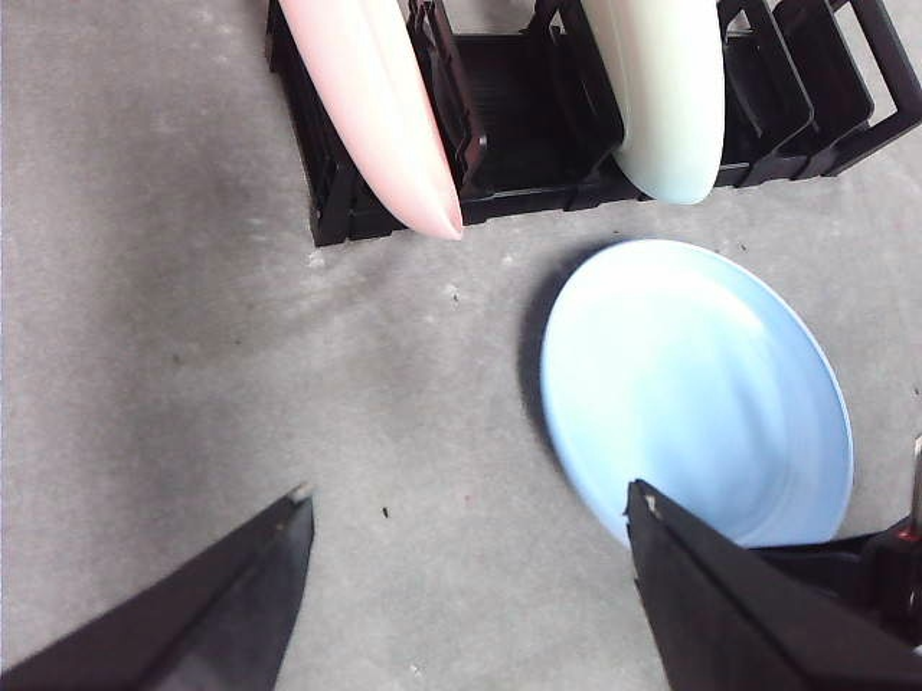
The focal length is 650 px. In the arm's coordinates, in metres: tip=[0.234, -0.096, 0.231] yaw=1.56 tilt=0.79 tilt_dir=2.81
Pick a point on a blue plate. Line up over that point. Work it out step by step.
Blue plate: at (686, 382)
Going straight down, the gripper lands at: (342, 568)
Gap right in the image ≈ 0.203 m
Gap up in the image ≈ 0.111 m
Image right, in the arm's axes = (cos(yaw), sin(yaw)) = (cos(1.56), sin(1.56)) = (0.011, 1.000)
Image up, in the arm's axes = (-sin(yaw), cos(yaw)) = (-1.000, 0.011)
Move = gap right × image right + gap up × image up = 0.203 × (0.011, 1.000) + 0.111 × (-1.000, 0.011) = (-0.109, 0.204) m
New position = tip + move = (0.234, -0.096) + (-0.109, 0.204) = (0.125, 0.108) m
Distance to move = √((-0.109)² + 0.204²) = 0.231 m
Already lined up (within 0.02 m)? 0.231 ≥ 0.02, so no
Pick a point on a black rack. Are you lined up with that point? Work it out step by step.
Black rack: at (523, 101)
Going straight down, the gripper lands at: (342, 568)
Gap right in the image ≈ 0.091 m
Gap up in the image ≈ 0.278 m
Image right, in the arm's axes = (cos(yaw), sin(yaw)) = (cos(1.56), sin(1.56)) = (0.011, 1.000)
Image up, in the arm's axes = (-sin(yaw), cos(yaw)) = (-1.000, 0.011)
Move = gap right × image right + gap up × image up = 0.091 × (0.011, 1.000) + 0.278 × (-1.000, 0.011) = (-0.277, 0.094) m
New position = tip + move = (0.234, -0.096) + (-0.277, 0.094) = (-0.043, -0.002) m
Distance to move = √((-0.277)² + 0.094²) = 0.293 m
Lined up (within 0.02 m)? 0.293 ≥ 0.02, so no
